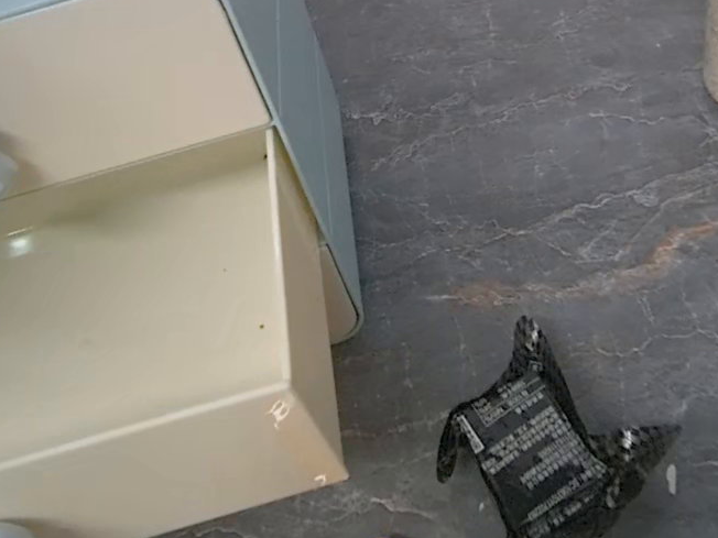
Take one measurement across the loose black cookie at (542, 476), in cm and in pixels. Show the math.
True size ≈ 5.9 cm
Edges: (452, 410), (611, 527)
Size in pixels = √((611 − 452)² + (527 − 410)²) = 197 px
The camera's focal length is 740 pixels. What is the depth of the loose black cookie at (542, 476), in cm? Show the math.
Distance from the camera = focal length × true size ÷ size in pixels = 740 × 5.9 ÷ 197 = 22.2 cm
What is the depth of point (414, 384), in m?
0.28
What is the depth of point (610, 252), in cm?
30.3
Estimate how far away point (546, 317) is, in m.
0.29
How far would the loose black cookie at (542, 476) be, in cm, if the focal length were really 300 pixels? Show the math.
Distance from the camera = focal length × true size ÷ size in pixels = 300 × 5.9 ÷ 197 = 9.0 cm
